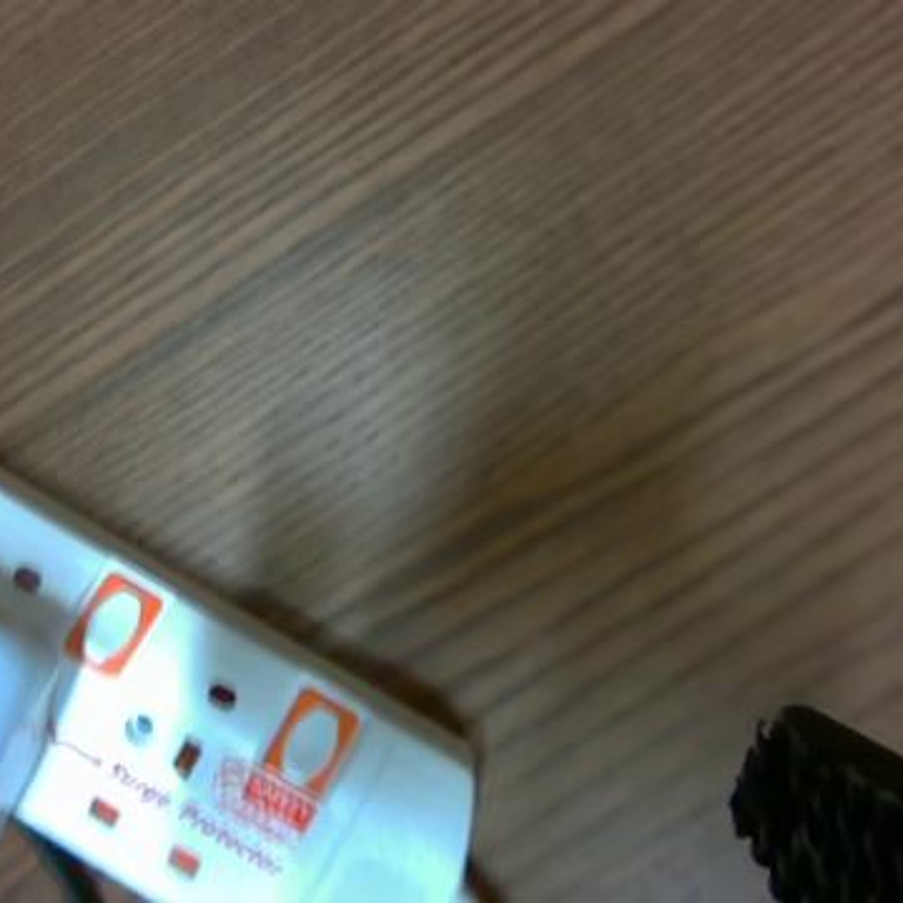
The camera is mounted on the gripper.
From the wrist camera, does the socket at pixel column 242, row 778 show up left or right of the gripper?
Left.
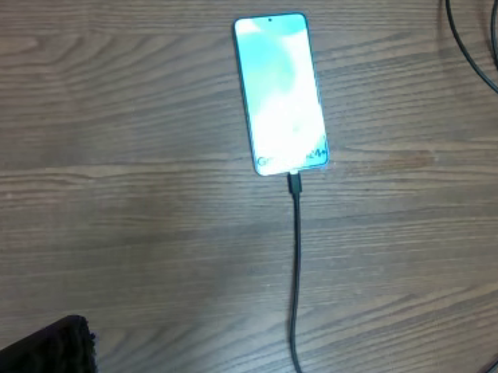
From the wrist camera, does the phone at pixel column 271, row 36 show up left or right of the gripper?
Left.
